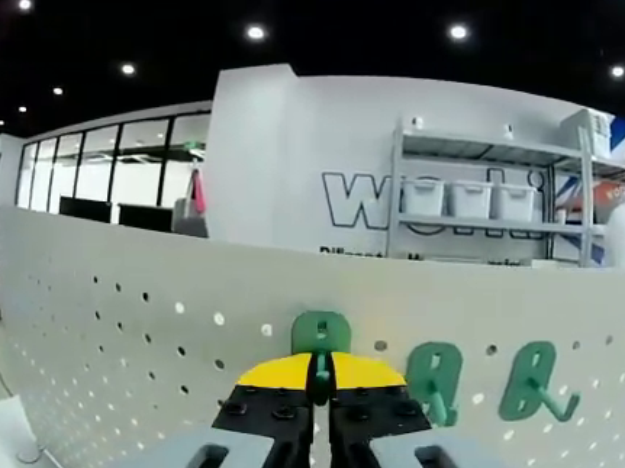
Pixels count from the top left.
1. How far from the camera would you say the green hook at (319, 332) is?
128 mm.
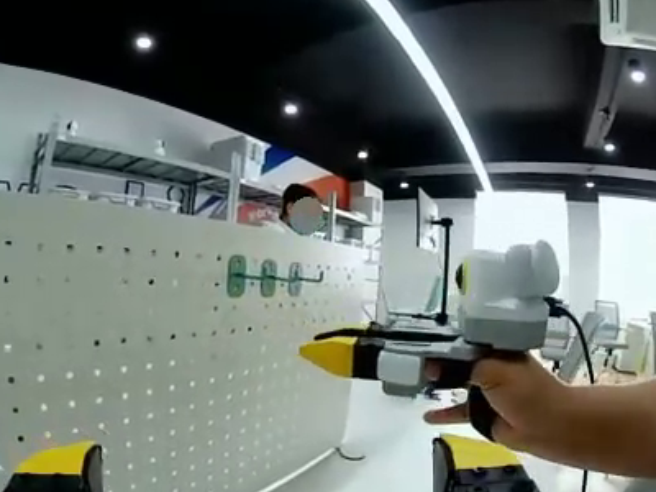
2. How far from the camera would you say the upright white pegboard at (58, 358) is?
196 mm.
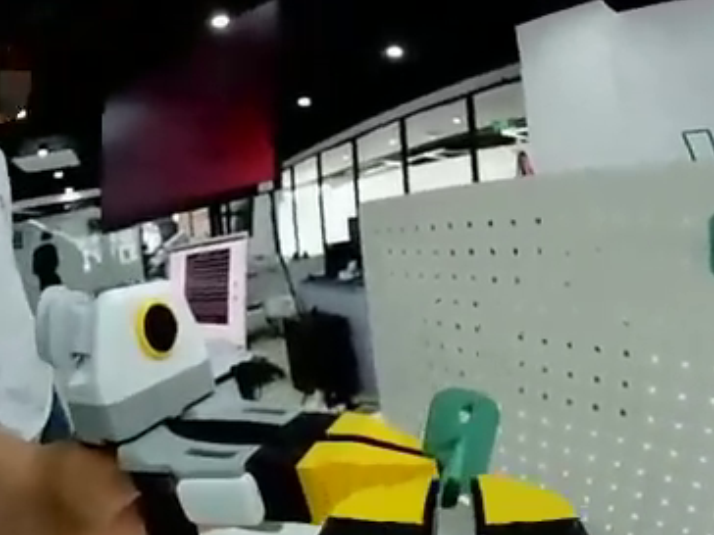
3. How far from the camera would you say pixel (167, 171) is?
776 mm.
